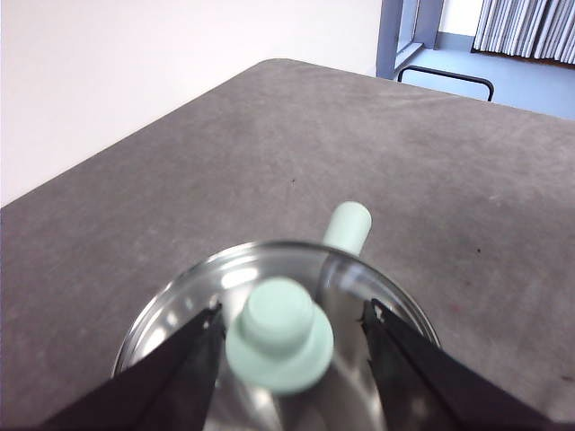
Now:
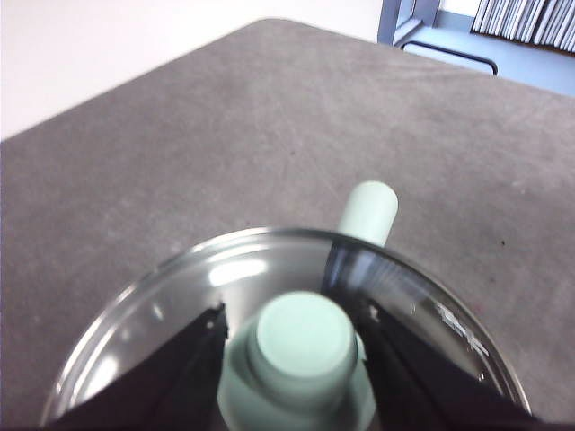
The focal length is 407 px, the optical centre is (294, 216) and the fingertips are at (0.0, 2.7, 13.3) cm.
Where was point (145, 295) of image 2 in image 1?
[167, 302]
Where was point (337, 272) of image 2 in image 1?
[318, 276]
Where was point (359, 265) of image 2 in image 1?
[332, 267]
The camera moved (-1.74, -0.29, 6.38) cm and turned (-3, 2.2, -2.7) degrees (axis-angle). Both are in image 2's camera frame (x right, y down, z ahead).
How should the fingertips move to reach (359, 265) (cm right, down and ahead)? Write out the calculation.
Same point in image 1: (332, 267)
Lens distortion: small
Corrected for the turn = (332, 267) rotated by (3, -2.2, 2.7) degrees = (314, 247)
Parallax in x = 314 − 359 = -45 px
Pixels from centre = 314 − 294 = 20 px
Depth = (focal length × move right − pixels from centre × move ahead) / parallax = (407 × (-1.74) − 20 × 6.38) / (-45) = (-708.18 − 127.6) / (-45) = -835.78 / (-45) = 18.6 cm
Right of the camera = (x − centre x) × depth / focal length = (359 − 294) × 18.6 / 407 = 3.0 cm
Down from the camera = (y − centre y) × depth / focal length = (265 − 216) × 18.6 / 407 = 2.2 cm
Offset = (right, down, depth) − fingertips = (3.0, 2.2, 18.6) − (0.0, 2.7, 13.3) = (3.0, -0.5, 5.3) cm
Would closing now pinch that exact spot? no
